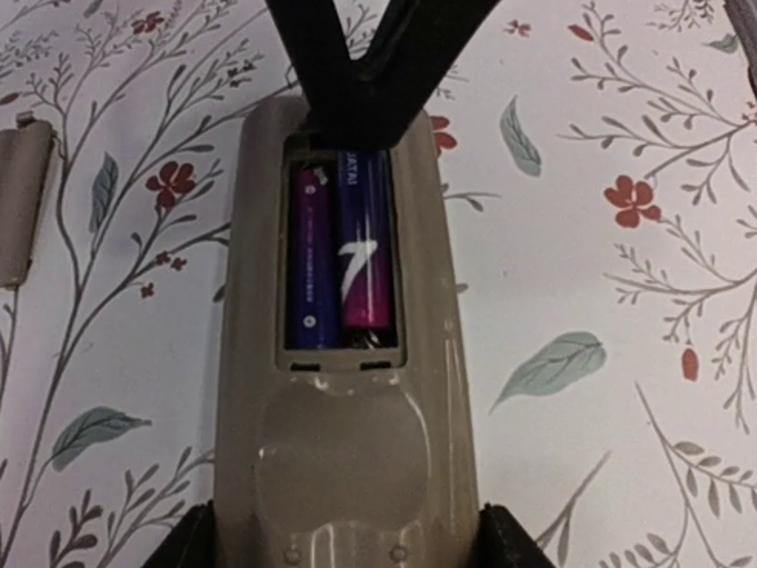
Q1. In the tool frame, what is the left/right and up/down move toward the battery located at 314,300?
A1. 0.7 centimeters to the left, 3.8 centimeters up

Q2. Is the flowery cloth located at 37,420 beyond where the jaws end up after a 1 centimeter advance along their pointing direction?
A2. Yes

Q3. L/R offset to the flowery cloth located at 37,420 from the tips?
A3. 7.6 centimeters to the left

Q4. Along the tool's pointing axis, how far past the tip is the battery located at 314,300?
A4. About 2.6 centimeters

